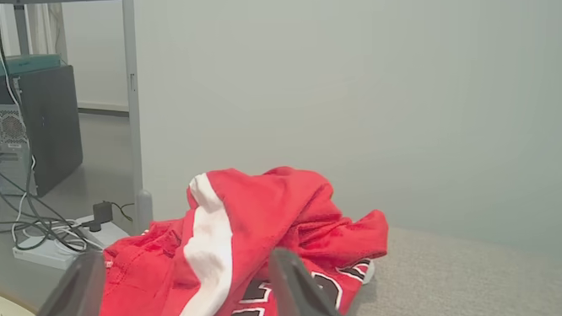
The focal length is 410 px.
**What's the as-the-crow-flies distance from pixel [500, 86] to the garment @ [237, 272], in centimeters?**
Roughly 59 centimeters.

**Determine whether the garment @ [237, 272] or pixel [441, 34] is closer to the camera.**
The garment @ [237, 272].

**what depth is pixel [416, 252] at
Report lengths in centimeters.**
Roughly 45 centimeters.

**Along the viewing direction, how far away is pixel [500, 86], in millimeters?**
Roughly 714 millimeters.

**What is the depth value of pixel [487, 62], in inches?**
Roughly 28 inches.

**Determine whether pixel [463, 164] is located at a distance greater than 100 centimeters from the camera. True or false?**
False.

